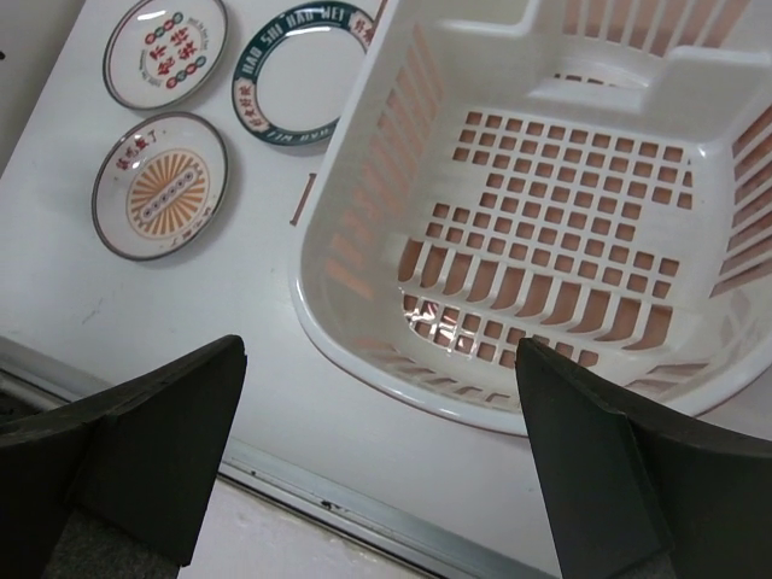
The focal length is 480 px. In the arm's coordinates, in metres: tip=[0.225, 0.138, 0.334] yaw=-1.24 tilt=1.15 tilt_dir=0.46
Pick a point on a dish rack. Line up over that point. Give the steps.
Dish rack: pixel (548, 168)
Going straight down, the gripper lands at: (482, 391)
Gap right in the picture ≈ 0.072 m
Gap up in the picture ≈ 0.216 m
Picture right, in the arm's axes = (cos(yaw), sin(yaw)) = (cos(-1.24), sin(-1.24)) = (0.325, -0.946)
Picture up, in the arm's axes = (-sin(yaw), cos(yaw)) = (0.946, 0.325)
Move = gap right * picture right + gap up * picture up = 0.072 * (0.325, -0.946) + 0.216 * (0.946, 0.325) = (0.228, 0.002) m
New position = tip + move = (0.225, 0.138) + (0.228, 0.002) = (0.453, 0.140) m
Length of the move = sqrt(0.228^2 + 0.002^2) = 0.228 m
Lined up to begin with (within 0.02 m)? 0.228 >= 0.02, so no
